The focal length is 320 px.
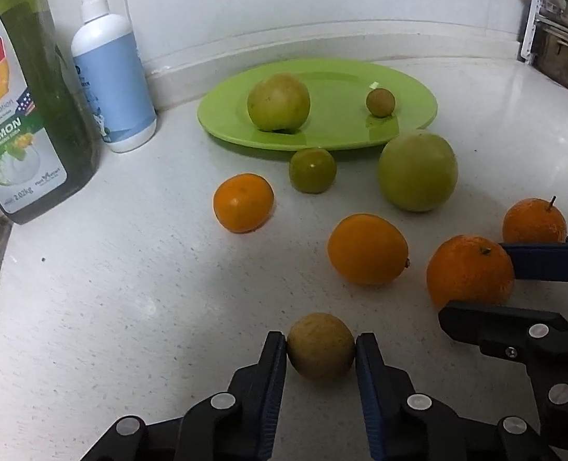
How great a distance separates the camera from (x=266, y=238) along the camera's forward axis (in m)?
0.18

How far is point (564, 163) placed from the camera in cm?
21.6

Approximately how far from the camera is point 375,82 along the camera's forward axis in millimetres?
311

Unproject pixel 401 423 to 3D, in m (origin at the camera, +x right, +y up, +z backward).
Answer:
(0.029, -0.049, -0.067)

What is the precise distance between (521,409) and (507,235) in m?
0.09

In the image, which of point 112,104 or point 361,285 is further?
point 112,104

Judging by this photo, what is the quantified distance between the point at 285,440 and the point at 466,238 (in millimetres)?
113

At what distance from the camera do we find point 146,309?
0.15m

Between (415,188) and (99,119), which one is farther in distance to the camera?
(99,119)

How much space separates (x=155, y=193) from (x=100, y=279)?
7.8cm

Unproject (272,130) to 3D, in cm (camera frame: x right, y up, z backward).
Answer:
(-1.0, 7.7, -23.7)

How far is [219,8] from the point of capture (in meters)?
0.30

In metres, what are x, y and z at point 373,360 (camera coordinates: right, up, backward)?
(0.029, -0.042, -0.095)

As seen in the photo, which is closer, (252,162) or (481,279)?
(481,279)

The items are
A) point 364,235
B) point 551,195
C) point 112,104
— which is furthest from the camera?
point 112,104

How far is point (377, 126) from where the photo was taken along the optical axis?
24.3 centimetres

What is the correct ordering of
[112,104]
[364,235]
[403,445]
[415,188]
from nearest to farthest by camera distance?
[403,445], [364,235], [415,188], [112,104]

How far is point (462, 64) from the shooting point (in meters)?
0.41

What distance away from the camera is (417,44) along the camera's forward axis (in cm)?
40.7

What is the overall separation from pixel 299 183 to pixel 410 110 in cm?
13.8

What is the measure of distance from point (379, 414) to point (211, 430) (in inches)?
1.69

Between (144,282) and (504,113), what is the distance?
0.38 meters

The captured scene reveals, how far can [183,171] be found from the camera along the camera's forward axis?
0.24 meters
